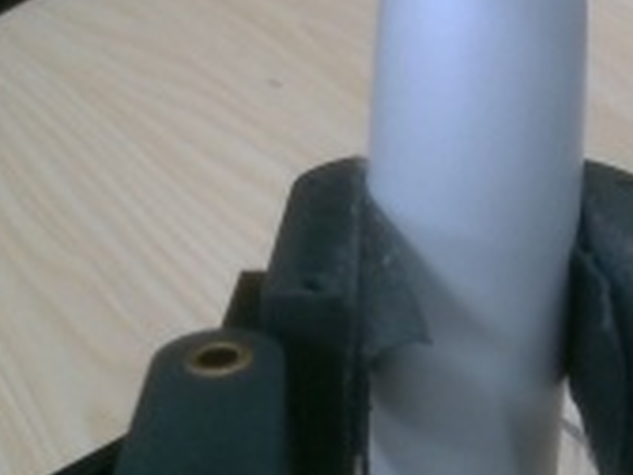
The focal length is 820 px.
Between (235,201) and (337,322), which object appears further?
(235,201)

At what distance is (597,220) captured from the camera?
0.086m

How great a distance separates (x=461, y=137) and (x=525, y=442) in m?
0.035

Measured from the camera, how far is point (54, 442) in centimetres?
30.4

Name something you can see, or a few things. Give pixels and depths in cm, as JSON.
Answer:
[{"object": "toothbrush", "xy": [476, 114], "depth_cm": 8.1}]

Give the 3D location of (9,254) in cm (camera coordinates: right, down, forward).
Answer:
(-13.1, 0.7, 36.7)

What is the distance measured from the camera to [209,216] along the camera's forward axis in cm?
35.5

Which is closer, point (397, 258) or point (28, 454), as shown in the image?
point (397, 258)

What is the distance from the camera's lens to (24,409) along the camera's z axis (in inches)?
12.41

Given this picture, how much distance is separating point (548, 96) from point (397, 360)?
3.2cm

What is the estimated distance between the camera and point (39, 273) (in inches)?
14.03

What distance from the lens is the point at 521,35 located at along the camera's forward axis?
0.079m

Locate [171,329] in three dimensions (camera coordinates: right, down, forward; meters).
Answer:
(-0.054, 0.035, 0.322)

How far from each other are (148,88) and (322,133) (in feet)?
0.340

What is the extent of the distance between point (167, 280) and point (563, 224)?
26.6cm

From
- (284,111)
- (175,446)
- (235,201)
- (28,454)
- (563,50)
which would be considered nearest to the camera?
(175,446)

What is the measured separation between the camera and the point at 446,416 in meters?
0.089

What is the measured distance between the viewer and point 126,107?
413 mm
